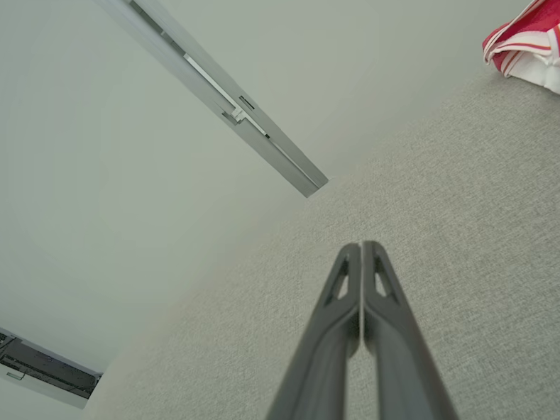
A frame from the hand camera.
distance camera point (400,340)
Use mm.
Estimated at 67 millimetres.
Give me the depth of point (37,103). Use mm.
806 millimetres from the camera.
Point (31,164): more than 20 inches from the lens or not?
yep
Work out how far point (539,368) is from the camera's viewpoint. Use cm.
Around 13.8 centimetres.
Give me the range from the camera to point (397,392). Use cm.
The camera is 5.8 centimetres from point (397,392).
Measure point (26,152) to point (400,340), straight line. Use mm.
~994 millimetres
